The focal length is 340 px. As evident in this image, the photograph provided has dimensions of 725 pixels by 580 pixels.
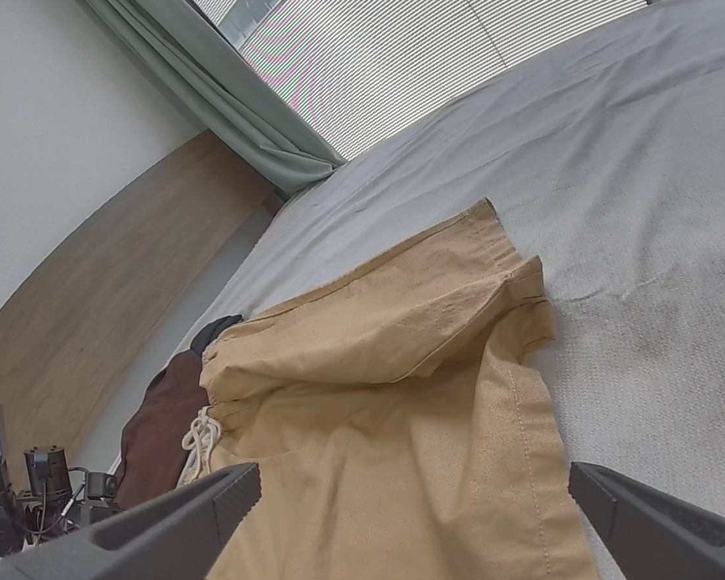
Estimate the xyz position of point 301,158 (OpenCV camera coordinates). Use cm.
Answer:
(-24.4, -50.5, 127.0)

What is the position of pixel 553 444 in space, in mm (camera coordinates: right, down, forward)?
(91, 75, 138)

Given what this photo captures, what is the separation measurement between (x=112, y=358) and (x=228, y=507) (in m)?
1.044

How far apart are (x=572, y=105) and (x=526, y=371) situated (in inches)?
17.79

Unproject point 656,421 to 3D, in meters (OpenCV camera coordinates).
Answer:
(0.139, 0.064, 0.118)

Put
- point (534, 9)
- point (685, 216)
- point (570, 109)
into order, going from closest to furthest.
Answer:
point (685, 216)
point (570, 109)
point (534, 9)

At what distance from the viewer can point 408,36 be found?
3.190 ft

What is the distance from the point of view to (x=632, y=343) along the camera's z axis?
0.498 feet

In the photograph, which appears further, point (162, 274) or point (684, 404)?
point (162, 274)

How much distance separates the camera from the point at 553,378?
176 millimetres

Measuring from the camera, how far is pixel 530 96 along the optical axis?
541 millimetres

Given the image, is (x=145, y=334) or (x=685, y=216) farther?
(x=145, y=334)

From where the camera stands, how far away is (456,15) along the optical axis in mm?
885

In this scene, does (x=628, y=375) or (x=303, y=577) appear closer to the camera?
(x=628, y=375)

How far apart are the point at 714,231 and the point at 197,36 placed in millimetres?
1506

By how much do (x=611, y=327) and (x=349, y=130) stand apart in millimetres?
1286

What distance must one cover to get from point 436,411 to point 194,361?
519mm

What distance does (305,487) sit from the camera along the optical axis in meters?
0.249

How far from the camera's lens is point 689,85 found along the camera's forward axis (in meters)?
0.249

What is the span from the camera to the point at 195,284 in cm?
112.6

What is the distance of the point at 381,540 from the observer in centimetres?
18.1

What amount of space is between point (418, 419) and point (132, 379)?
1002mm

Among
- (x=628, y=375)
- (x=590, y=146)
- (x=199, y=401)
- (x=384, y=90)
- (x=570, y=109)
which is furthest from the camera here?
(x=384, y=90)
